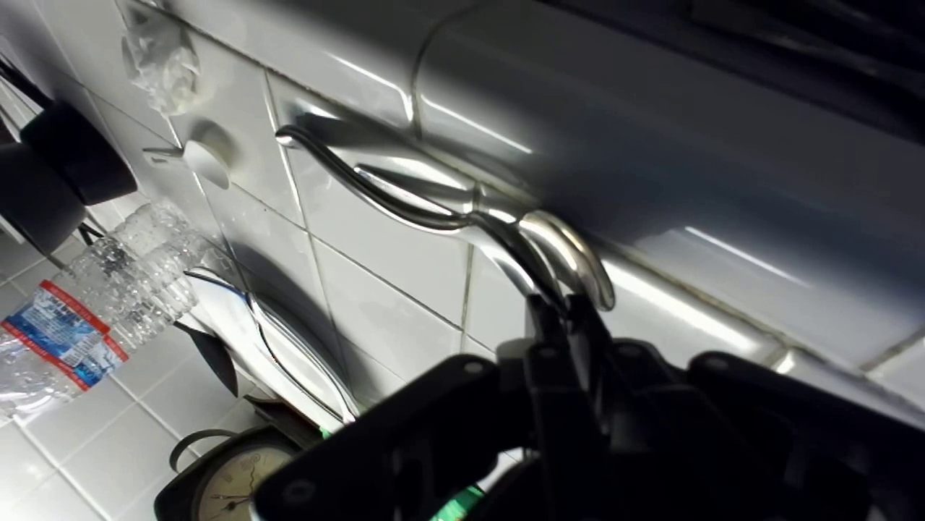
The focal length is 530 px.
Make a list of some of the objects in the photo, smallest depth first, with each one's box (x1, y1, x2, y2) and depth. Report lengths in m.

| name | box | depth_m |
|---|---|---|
| crumpled clear plastic | [122, 17, 200, 117] | 0.245 |
| white plastic hook | [142, 140, 230, 190] | 0.316 |
| clear plastic bottle | [0, 203, 210, 417] | 0.427 |
| black alarm clock | [154, 399, 322, 521] | 0.638 |

